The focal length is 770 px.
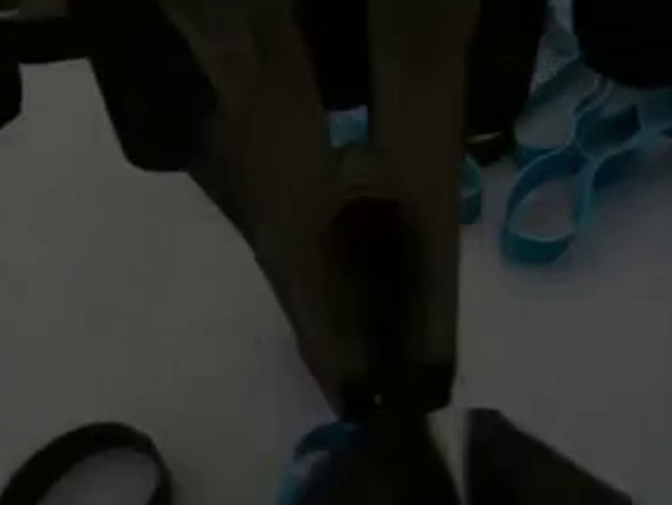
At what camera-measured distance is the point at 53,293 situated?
1.100 feet

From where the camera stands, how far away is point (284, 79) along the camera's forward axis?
97mm

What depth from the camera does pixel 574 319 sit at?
305 millimetres

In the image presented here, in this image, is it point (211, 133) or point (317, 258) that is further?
point (211, 133)

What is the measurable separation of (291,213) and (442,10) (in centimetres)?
3.5

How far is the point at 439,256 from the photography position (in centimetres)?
8.6

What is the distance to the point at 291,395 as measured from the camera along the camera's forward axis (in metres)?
0.287

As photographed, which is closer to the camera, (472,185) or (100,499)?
(100,499)

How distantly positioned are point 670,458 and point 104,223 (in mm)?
265

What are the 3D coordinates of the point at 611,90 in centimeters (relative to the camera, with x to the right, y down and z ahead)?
(13.7, -8.0, 37.9)

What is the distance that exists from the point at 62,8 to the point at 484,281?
0.227 m

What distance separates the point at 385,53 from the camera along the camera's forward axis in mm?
98

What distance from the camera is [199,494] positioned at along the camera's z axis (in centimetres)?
25.9

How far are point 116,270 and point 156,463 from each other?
111mm

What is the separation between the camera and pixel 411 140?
9.2 cm

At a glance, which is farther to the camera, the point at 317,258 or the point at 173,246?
the point at 173,246

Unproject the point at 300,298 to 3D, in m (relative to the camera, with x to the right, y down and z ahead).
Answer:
(-0.004, 0.005, 0.086)

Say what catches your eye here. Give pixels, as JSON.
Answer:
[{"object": "teal band", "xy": [319, 454]}]
